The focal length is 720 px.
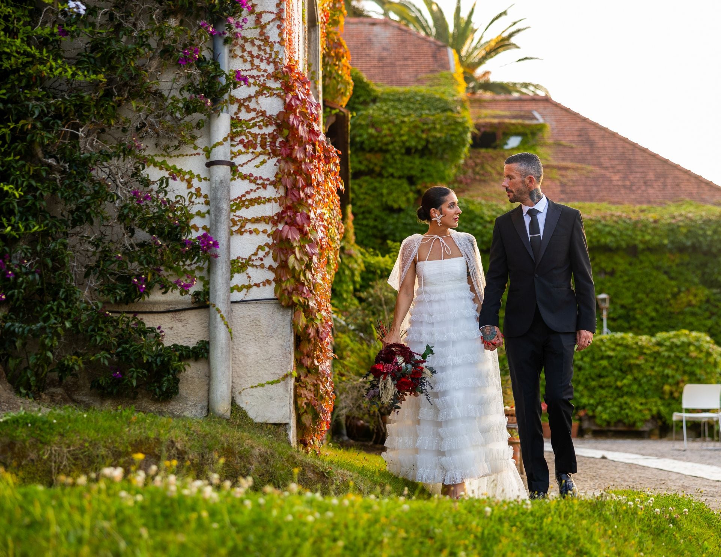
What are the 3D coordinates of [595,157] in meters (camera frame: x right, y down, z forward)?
(6.91, -3.56, 21.30)

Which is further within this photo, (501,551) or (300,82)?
(300,82)

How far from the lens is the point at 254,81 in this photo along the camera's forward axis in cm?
549

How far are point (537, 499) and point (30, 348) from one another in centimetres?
363

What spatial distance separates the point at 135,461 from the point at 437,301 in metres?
2.65

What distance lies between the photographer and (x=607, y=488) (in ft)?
19.0

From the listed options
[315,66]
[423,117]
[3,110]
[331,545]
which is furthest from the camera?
[423,117]

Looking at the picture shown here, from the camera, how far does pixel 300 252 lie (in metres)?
5.36

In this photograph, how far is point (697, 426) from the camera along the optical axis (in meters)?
14.3

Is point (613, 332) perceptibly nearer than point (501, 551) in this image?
No

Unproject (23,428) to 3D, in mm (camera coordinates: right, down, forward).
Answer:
(-1876, 834, 4027)

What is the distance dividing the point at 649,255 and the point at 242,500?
15672mm

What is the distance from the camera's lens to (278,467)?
180 inches

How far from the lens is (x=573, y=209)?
5.02m

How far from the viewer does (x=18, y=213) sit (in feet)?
15.7

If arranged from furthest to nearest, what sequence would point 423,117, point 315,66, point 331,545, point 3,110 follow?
1. point 423,117
2. point 315,66
3. point 3,110
4. point 331,545

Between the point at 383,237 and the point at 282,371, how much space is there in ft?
38.2

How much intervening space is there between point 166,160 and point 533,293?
2878mm

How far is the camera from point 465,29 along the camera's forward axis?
26.7 meters

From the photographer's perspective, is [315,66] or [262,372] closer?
[262,372]

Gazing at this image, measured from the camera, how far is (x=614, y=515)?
14.2ft

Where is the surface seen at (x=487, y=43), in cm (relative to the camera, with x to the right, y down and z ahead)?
(465, -863, 2652)

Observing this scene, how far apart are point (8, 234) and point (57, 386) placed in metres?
1.12
